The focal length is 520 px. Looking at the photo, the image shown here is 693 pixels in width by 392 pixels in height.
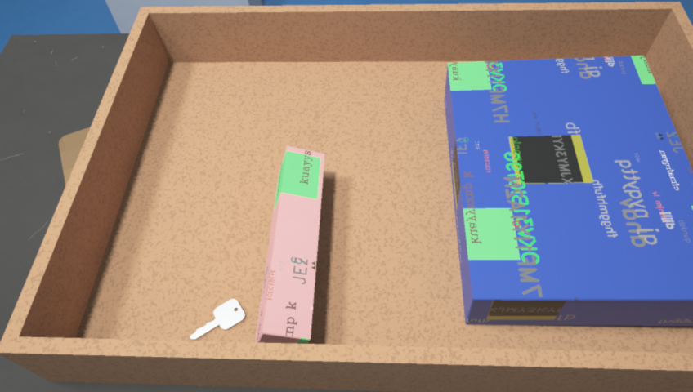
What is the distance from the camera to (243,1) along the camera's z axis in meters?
1.971

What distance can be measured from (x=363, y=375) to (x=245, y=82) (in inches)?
15.10

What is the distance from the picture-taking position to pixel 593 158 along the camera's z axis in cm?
46.9

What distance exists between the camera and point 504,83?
530 millimetres

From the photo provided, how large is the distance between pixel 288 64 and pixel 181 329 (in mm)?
344

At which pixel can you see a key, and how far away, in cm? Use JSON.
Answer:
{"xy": [223, 318], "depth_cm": 45.5}

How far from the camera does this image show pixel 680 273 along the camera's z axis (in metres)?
0.401

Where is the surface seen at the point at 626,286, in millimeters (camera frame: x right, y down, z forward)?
(213, 69, 399)

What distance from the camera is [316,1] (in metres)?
2.247

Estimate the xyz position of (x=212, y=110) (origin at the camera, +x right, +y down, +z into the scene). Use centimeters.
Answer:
(-15.5, -9.8, 60.3)

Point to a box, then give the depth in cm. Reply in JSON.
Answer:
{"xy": [292, 250], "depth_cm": 44.0}

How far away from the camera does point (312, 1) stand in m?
2.248

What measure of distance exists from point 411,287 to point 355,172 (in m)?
0.139

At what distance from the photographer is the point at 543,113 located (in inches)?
19.82

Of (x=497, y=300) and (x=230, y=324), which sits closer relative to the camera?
(x=497, y=300)

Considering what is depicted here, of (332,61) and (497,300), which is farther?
(332,61)

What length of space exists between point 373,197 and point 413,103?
13.8 centimetres

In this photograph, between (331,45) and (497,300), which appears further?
(331,45)

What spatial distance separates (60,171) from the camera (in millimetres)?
564
